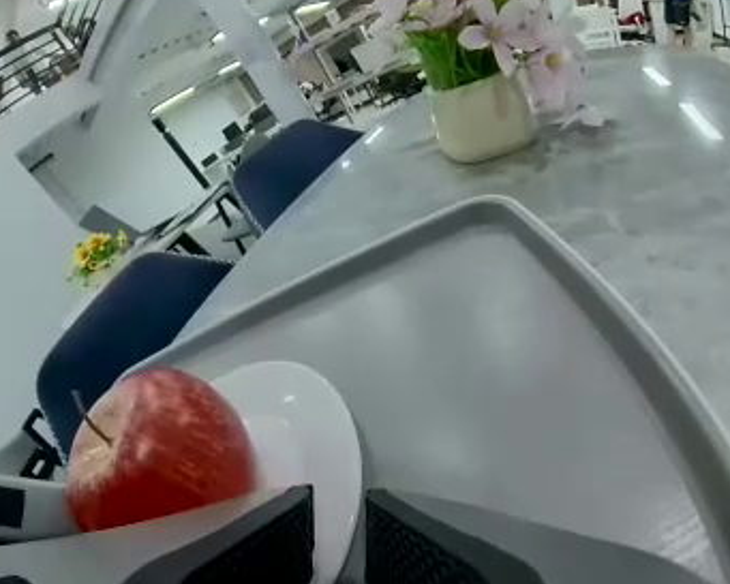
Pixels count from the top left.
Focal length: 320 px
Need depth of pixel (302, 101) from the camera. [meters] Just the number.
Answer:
2.630
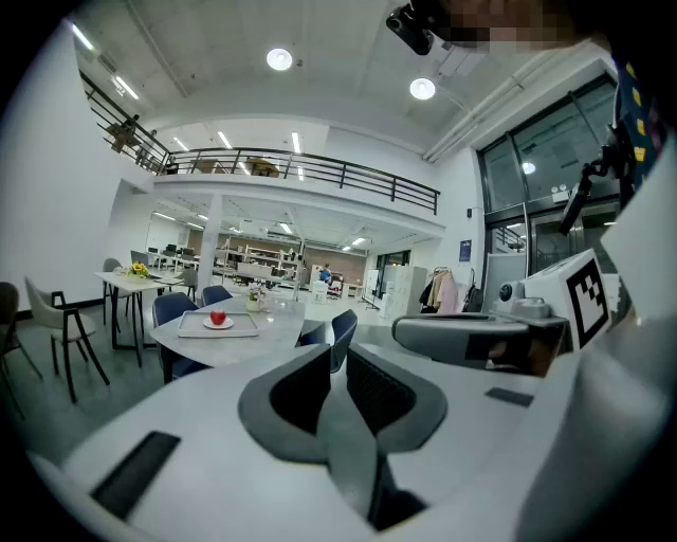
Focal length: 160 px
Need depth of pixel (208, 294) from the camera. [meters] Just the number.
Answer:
1.033
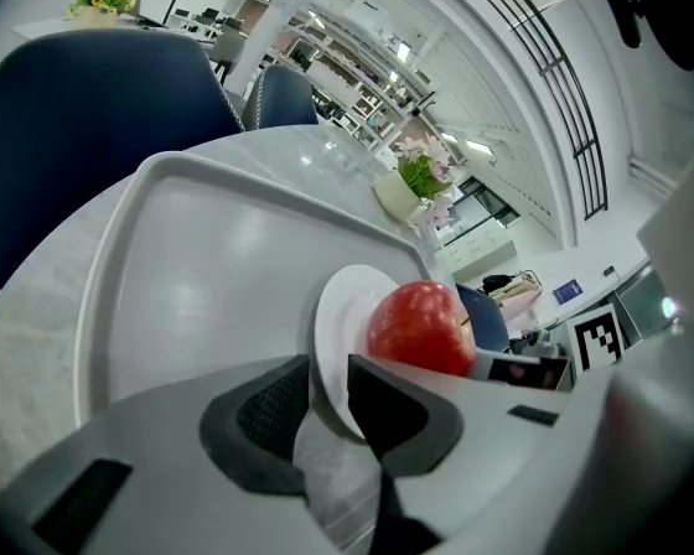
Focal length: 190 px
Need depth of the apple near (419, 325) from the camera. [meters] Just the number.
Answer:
0.125
